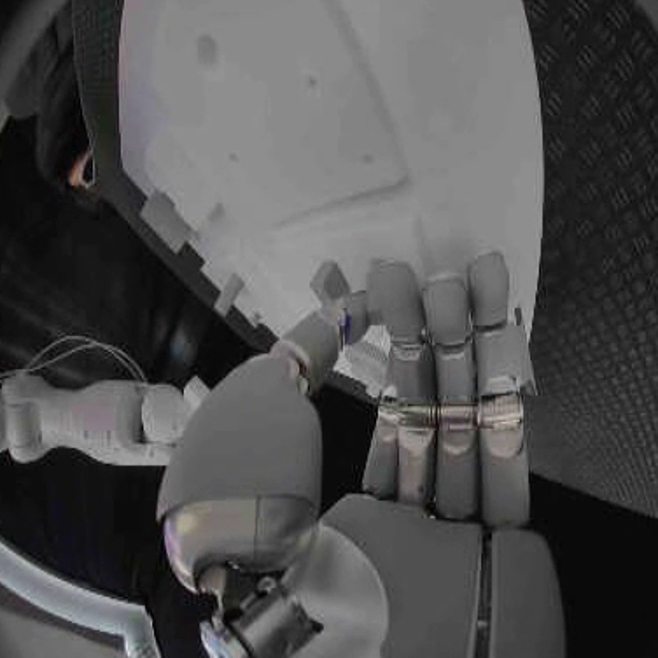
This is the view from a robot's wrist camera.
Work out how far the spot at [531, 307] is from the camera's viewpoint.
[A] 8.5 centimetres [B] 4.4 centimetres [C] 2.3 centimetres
A
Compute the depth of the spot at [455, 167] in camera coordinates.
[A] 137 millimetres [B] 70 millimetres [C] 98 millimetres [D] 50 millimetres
B
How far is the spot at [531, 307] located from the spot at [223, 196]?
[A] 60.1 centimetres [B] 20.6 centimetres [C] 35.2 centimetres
B
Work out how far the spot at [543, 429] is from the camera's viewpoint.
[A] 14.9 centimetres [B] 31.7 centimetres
A
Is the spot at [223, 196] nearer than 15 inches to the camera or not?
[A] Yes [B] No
A
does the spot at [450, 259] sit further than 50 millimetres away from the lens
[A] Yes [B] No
A
